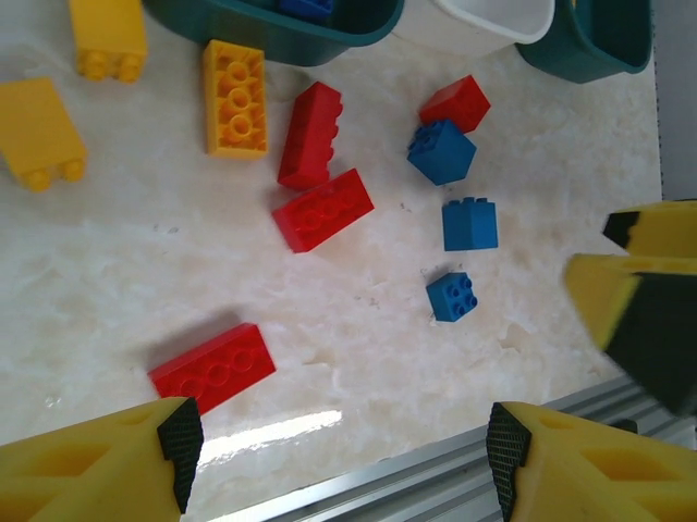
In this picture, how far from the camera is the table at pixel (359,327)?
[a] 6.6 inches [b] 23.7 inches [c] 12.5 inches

[c] 12.5 inches

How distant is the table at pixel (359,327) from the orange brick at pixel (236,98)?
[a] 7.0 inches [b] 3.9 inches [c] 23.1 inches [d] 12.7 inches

[a] 7.0 inches

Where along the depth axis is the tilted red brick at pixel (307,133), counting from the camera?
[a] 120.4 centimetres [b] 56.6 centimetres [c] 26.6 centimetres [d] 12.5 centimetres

[c] 26.6 centimetres

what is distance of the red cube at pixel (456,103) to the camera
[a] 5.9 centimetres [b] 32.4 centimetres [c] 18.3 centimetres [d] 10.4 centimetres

[b] 32.4 centimetres

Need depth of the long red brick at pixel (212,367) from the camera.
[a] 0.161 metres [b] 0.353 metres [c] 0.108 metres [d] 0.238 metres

[d] 0.238 metres

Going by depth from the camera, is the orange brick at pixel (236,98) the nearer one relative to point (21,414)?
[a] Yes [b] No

[b] No

